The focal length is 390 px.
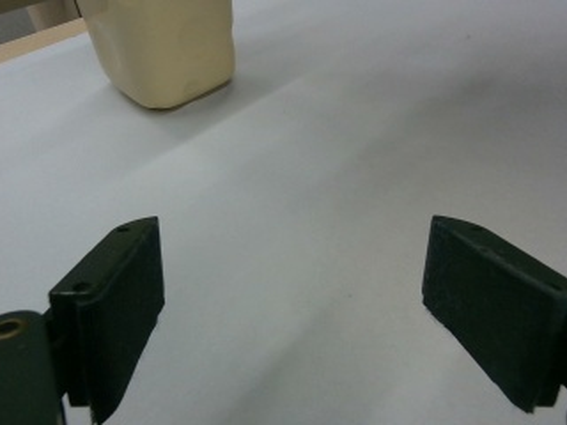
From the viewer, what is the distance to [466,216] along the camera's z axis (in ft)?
0.698

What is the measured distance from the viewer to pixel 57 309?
0.064 meters

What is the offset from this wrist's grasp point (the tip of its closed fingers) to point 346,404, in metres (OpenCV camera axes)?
(0.021, 0.066, 0.033)

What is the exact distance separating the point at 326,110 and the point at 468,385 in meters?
0.194

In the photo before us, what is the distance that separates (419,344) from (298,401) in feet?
0.184

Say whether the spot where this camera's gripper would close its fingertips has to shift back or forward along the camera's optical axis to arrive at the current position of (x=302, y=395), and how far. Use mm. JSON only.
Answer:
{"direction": "forward", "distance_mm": 35}

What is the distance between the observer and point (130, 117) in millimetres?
271

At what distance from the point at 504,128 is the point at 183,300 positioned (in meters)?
0.238

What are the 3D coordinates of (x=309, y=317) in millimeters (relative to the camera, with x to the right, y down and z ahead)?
(11, 47, 171)

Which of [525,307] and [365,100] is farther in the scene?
[365,100]

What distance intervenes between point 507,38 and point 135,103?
0.336 m

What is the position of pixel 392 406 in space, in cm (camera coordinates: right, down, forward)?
(4.1, 7.4, 14.7)

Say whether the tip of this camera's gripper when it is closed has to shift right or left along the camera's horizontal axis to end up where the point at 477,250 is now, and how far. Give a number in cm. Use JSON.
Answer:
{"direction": "right", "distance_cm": 3.8}

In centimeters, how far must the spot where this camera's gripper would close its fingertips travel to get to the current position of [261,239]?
8.7

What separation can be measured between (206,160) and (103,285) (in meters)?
0.181

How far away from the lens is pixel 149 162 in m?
0.239

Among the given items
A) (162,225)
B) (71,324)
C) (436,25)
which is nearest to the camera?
(71,324)

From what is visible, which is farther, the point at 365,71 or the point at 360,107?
the point at 365,71

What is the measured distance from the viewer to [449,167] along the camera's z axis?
240mm

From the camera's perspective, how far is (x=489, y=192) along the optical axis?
22.6cm

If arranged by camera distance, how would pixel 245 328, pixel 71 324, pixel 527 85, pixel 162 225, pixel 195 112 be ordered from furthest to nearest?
pixel 527 85 → pixel 195 112 → pixel 162 225 → pixel 245 328 → pixel 71 324

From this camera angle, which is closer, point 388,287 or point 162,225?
point 388,287

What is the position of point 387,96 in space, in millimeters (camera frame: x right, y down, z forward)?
(77, -87, 294)

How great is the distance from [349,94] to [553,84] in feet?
0.526

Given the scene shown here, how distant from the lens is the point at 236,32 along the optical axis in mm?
369

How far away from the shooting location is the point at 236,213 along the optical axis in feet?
0.694

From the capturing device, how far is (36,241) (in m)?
0.196
